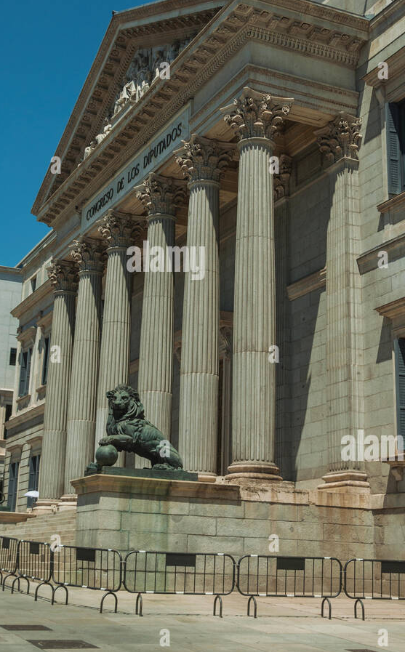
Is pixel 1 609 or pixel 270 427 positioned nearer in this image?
pixel 1 609

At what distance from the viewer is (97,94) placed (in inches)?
1676

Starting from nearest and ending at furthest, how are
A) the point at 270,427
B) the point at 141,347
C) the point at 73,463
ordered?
1. the point at 270,427
2. the point at 141,347
3. the point at 73,463

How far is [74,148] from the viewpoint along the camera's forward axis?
45757mm

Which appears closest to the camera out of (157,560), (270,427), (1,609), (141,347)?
(1,609)

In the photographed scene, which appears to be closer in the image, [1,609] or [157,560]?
[1,609]

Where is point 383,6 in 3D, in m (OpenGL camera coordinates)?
(5.92, 10.43, -30.17)

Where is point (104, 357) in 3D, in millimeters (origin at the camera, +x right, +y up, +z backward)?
(-4131, -1312, -38873)

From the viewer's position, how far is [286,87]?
97.1 feet

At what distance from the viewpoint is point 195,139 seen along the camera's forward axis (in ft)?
105

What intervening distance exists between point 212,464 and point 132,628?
14390 mm

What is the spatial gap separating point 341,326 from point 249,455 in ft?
17.6

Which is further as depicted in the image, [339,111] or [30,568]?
[339,111]

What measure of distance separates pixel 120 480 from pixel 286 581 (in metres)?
4.84

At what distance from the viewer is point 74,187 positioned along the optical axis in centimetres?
4421

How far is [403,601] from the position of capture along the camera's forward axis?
22.0m

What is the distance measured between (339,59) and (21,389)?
36072mm

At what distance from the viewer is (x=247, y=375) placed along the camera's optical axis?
2704 centimetres

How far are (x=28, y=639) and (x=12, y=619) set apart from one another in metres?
2.39

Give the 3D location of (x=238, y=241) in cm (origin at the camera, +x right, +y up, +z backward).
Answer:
(110, 261, -2865)

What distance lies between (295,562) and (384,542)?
6.06m

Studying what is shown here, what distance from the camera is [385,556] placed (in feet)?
86.4

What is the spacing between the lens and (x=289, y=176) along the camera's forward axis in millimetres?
33608
